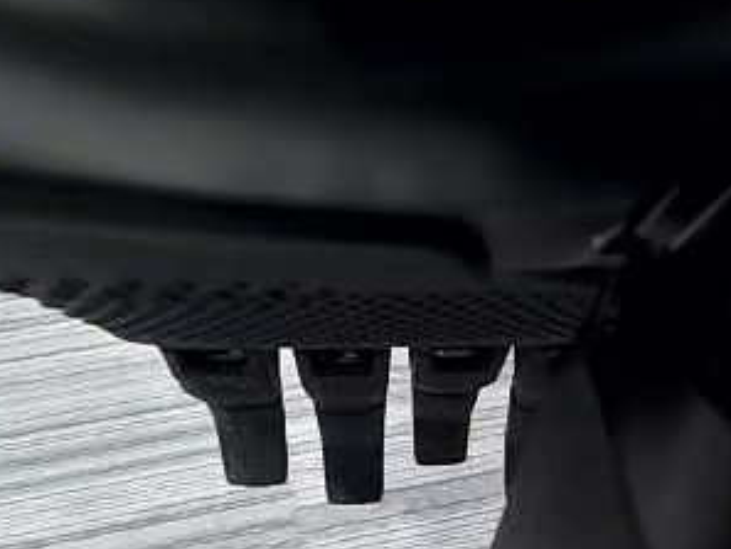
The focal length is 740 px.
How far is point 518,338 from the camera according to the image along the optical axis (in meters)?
0.085

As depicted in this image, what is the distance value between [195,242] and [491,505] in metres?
0.482

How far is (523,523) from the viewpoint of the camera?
6.8cm

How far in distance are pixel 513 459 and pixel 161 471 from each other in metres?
0.467

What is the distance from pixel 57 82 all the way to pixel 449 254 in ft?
0.101

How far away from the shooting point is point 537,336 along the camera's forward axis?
0.278 feet

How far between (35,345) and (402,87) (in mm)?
622

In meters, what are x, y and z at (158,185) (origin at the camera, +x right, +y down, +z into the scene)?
(-0.016, -0.006, 0.061)

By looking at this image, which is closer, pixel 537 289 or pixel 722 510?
pixel 722 510

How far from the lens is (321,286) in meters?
0.074

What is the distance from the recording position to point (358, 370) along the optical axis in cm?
12.8

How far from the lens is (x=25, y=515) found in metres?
0.544

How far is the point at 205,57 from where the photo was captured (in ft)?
0.174

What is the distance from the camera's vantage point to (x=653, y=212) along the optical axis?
0.061 metres

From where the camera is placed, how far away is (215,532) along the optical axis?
0.521m

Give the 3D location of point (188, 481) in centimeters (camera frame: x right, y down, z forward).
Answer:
(-13.0, 15.2, 54.3)

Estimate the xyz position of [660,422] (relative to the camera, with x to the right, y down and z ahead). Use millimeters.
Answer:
(23, 11, 56)

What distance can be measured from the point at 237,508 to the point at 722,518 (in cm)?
51.4
